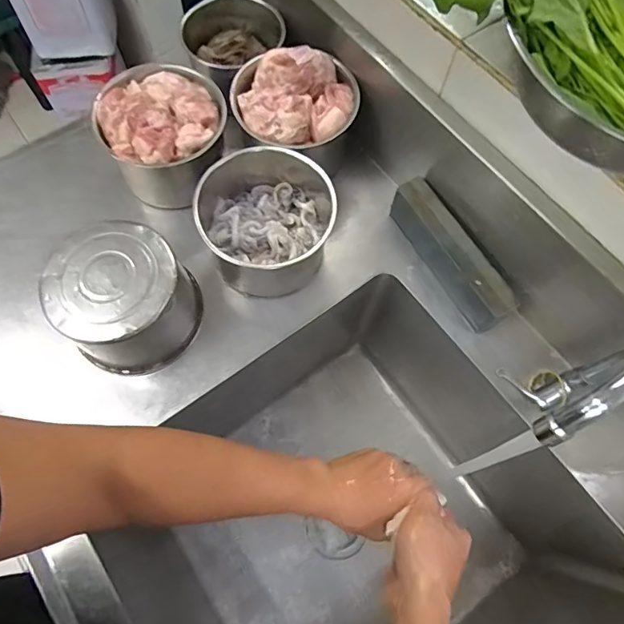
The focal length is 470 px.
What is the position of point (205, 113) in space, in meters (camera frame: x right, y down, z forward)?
(-0.147, -0.274, 0.639)

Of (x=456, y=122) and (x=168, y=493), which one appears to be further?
(x=456, y=122)

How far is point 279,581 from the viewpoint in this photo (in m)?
0.853

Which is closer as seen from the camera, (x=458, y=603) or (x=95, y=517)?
(x=95, y=517)

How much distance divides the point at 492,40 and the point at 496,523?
2.658ft

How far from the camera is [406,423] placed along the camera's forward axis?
3.250ft

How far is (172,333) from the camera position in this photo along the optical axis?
613mm

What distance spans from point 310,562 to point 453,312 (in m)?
0.537

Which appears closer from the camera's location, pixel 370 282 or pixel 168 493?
pixel 168 493

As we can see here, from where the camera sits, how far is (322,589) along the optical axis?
2.765 feet

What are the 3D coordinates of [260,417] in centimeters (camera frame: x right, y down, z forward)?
(-10.4, 21.3, 95.7)

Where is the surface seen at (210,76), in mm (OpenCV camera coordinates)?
(-155, -359, 705)

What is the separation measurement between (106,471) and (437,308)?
475mm

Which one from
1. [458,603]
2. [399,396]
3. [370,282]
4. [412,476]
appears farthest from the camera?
[399,396]

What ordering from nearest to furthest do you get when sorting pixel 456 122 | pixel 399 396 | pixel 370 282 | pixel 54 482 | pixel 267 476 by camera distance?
pixel 54 482, pixel 267 476, pixel 456 122, pixel 370 282, pixel 399 396

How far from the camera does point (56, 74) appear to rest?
161.2cm

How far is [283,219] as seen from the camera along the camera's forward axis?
0.658 meters

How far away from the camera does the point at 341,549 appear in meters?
0.875

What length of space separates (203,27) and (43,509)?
747 mm

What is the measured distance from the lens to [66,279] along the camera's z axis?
53.9cm

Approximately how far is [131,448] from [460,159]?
1.767 feet

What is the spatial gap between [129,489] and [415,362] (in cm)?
69.4

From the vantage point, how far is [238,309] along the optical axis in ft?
2.187
